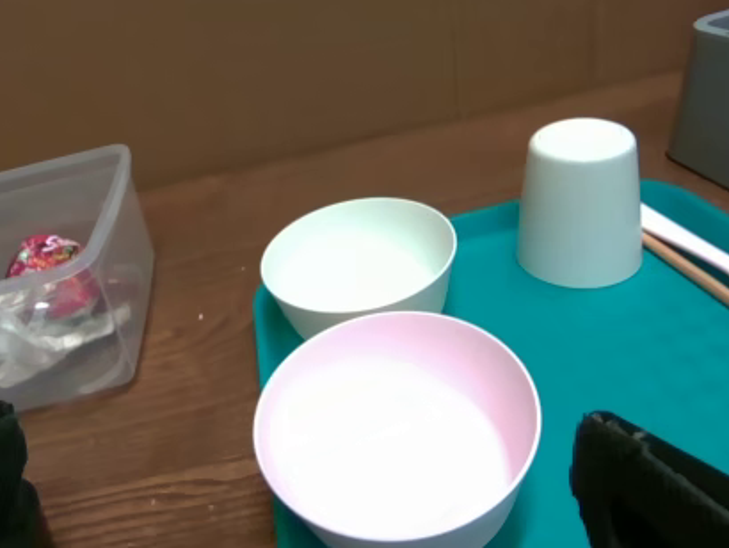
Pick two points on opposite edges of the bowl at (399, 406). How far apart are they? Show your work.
Real span ≈ 11.6 cm
Edges: (255, 429), (539, 429)
Apparent span = 539 − 255 = 284 px
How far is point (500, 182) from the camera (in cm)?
48.4
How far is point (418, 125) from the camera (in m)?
0.62
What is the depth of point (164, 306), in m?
0.43
